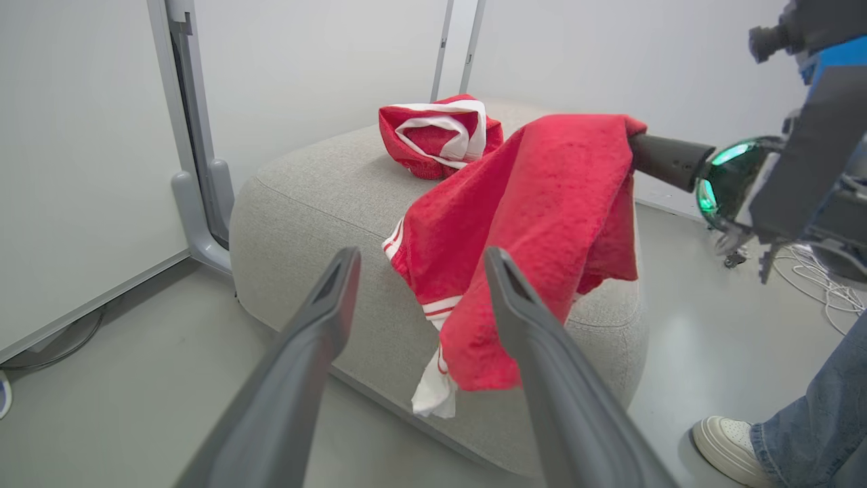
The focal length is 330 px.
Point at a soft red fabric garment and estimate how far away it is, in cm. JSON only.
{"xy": [437, 126], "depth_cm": 38.1}
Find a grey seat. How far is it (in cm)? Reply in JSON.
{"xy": [326, 198], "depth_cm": 40.6}
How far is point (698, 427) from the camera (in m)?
0.560
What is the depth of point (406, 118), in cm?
40.0
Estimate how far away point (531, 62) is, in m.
1.262
